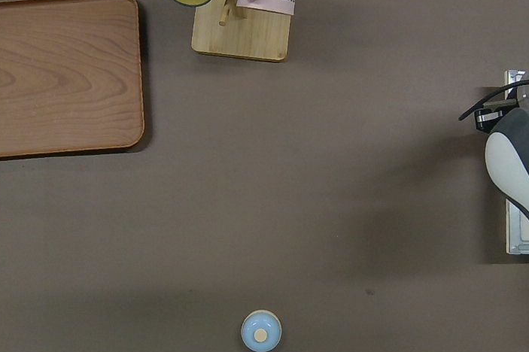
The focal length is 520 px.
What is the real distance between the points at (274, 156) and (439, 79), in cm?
30.9
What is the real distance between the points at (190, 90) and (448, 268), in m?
0.52
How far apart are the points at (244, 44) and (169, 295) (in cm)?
43.2
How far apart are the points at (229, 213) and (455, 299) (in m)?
0.40
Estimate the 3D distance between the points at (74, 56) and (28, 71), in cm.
7.8
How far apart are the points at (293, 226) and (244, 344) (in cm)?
20.5
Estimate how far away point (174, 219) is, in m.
0.85
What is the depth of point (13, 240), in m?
0.84
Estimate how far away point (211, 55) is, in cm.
87.1
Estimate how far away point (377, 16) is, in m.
0.88
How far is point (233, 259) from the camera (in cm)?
84.1
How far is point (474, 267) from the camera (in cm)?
84.0
